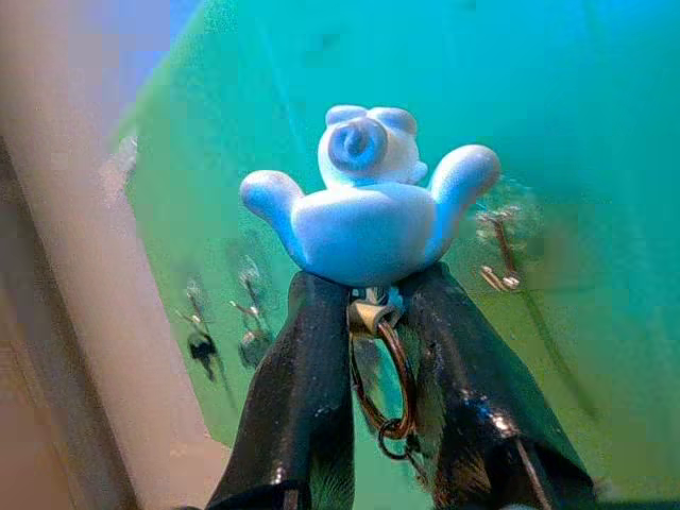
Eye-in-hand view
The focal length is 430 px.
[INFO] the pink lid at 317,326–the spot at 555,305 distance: no pink lid in this image
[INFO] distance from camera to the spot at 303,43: 187 millimetres
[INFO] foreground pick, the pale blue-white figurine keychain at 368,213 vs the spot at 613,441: the pale blue-white figurine keychain at 368,213
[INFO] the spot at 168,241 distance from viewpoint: 373 millimetres
